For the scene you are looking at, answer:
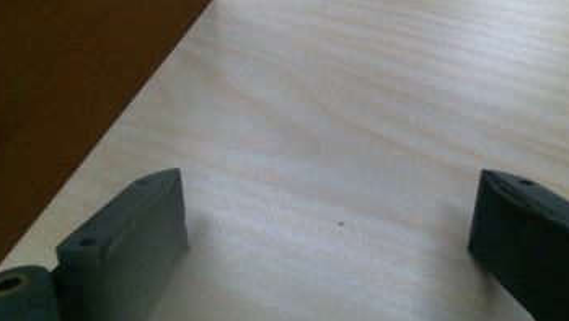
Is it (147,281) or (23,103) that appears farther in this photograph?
(23,103)

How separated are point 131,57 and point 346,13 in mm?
88

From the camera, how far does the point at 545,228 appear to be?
0.064m

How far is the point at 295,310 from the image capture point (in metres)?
0.093

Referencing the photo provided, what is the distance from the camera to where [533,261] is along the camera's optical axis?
0.221 ft

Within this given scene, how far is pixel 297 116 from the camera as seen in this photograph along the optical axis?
12.5 cm

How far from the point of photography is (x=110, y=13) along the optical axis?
11.0 centimetres

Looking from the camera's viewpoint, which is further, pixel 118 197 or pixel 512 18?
pixel 512 18

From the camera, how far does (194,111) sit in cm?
12.7

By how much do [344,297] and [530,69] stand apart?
0.374 ft

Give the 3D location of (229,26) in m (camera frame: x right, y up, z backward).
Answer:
(-0.023, 0.055, -0.148)

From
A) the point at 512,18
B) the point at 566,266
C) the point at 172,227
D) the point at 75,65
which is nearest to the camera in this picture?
the point at 566,266

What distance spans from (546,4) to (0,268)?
22.5 centimetres

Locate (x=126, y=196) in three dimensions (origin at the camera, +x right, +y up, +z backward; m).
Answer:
(-0.033, -0.008, -0.075)

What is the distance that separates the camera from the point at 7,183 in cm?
9.6

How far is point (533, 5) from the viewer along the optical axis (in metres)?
0.151

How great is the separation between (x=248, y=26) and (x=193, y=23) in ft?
0.076

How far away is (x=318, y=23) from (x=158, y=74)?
0.067m

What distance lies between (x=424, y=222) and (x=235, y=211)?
57 mm

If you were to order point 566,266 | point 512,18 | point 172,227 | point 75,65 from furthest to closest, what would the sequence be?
point 512,18
point 75,65
point 172,227
point 566,266

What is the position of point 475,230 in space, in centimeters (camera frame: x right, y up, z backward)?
(5.0, -1.8, -9.0)

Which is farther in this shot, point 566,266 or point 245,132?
point 245,132

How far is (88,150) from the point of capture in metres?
0.118
